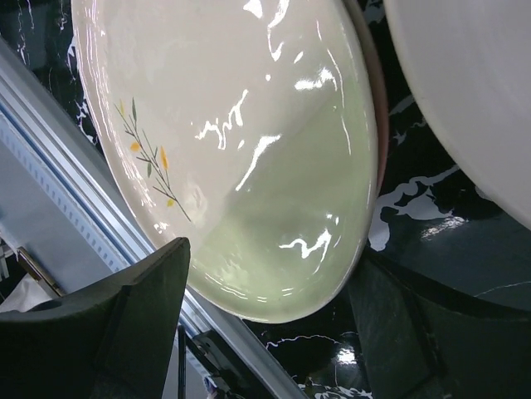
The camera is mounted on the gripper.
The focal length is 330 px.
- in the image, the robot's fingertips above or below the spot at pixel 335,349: above
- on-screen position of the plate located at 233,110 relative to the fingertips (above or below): above
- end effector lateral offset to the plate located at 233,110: 1.5 cm left
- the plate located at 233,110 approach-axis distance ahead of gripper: 5.2 cm
